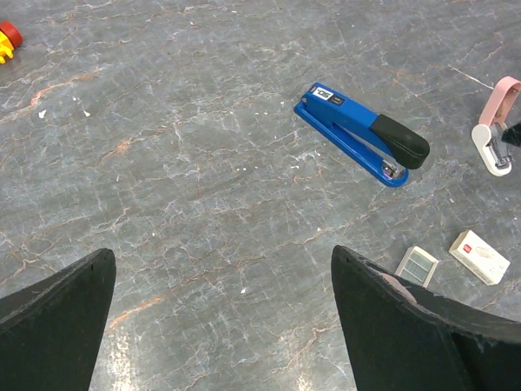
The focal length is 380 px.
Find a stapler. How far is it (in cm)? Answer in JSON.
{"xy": [380, 143], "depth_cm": 39.5}
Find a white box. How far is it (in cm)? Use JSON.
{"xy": [472, 251], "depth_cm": 39.7}
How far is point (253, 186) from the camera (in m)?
0.410
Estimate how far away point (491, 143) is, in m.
0.450
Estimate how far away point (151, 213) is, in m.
0.387
